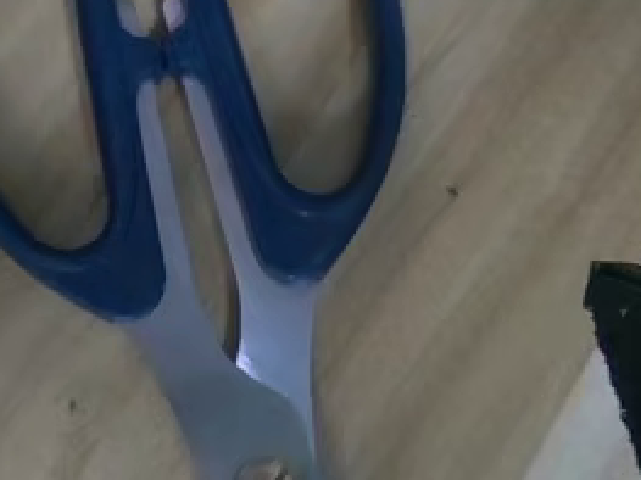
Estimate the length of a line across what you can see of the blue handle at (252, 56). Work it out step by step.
True size ≈ 3.9 cm
Endpoints: (171, 61), (402, 48)
Size in the image = √((402 − 171)² + (61 − 48)²) = 231 px
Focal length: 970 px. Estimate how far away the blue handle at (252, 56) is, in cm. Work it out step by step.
Distance = focal length × true size ÷ size in the image = 970 × 3.9 ÷ 231 = 16.4 cm
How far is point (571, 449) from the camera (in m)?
0.151
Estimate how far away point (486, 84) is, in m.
0.164
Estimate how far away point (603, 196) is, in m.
0.159
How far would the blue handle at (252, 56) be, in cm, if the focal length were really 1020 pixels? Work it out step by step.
Distance = focal length × true size ÷ size in the image = 1020 × 3.9 ÷ 231 = 17.2 cm
